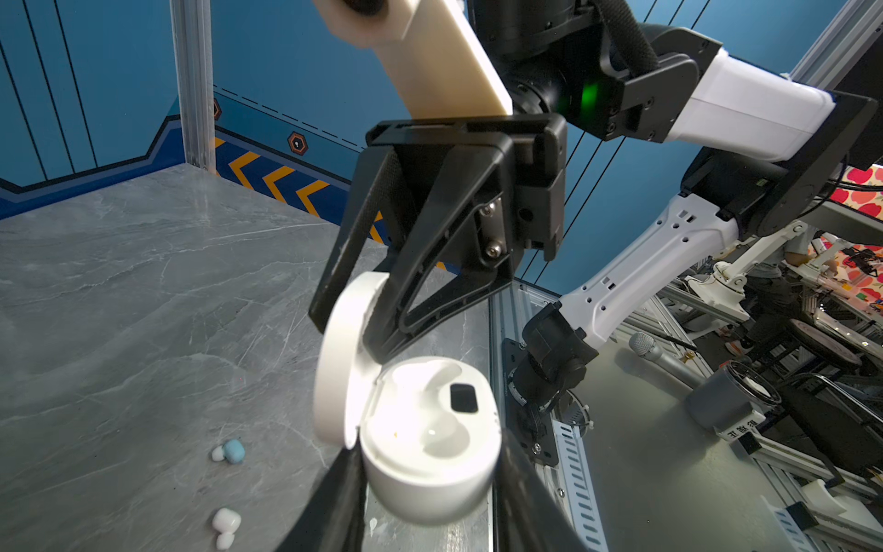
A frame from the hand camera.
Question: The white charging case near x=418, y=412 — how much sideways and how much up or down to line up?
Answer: Approximately 0.1 inches to the left and 0.7 inches up.

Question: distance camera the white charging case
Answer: About 3.4 inches from the camera.

